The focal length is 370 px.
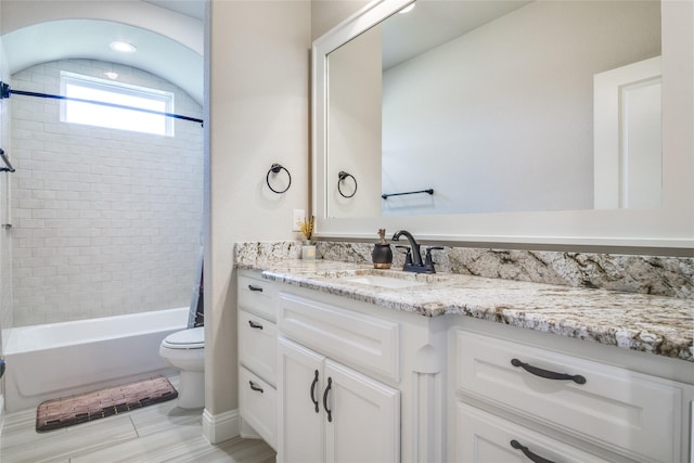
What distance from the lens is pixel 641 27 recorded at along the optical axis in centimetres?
105

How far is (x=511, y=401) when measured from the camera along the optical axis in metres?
0.77

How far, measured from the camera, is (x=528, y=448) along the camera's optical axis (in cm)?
75

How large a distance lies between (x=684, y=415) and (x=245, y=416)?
68.1 inches

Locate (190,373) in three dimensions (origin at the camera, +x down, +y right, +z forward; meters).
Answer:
(0.84, -0.92, 2.18)

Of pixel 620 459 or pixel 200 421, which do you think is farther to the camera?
pixel 200 421

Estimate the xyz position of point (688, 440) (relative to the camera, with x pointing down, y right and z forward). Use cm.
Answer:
(32, 53, 57)

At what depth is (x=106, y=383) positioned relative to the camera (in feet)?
8.06

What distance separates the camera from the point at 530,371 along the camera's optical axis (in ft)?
2.40

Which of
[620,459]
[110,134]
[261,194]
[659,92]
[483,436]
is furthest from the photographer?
[110,134]

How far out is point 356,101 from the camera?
2.05 metres

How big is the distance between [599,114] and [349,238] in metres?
1.22

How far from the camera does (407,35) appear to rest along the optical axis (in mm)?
1735

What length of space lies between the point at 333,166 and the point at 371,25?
75 cm

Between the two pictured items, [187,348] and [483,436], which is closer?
[483,436]

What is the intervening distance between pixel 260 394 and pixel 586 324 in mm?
1424

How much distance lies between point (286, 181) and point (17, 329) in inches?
96.6

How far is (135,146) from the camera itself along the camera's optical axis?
3324 millimetres

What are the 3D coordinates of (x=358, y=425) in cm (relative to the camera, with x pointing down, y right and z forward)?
(56, 3, 106)

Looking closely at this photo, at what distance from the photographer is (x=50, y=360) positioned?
2.26 meters

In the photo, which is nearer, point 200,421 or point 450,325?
point 450,325

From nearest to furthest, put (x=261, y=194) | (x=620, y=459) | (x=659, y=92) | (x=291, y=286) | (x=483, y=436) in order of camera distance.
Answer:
(x=620, y=459) → (x=483, y=436) → (x=659, y=92) → (x=291, y=286) → (x=261, y=194)

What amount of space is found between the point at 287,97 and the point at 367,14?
0.61 metres
